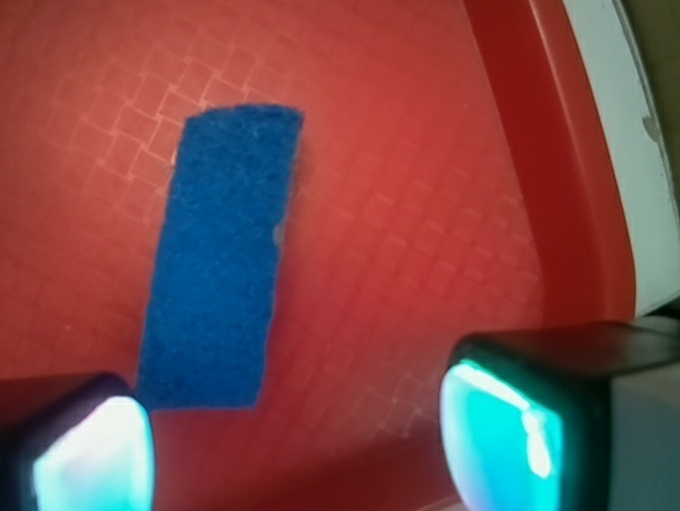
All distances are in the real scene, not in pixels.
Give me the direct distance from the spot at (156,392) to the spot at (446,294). The actual distance between the spot at (156,392) and the spot at (446,294) is close to 79 millimeters.
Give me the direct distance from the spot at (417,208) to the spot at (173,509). The actual distance between the spot at (417,208) and the spot at (173,509) is close to 106 millimeters.
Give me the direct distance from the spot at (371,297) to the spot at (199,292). The actual distance between the spot at (371,297) and the spot at (199,292) is close to 47 millimeters.
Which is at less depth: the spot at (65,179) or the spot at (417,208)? Looking at the spot at (65,179) and the spot at (417,208), the camera sits closer to the spot at (65,179).
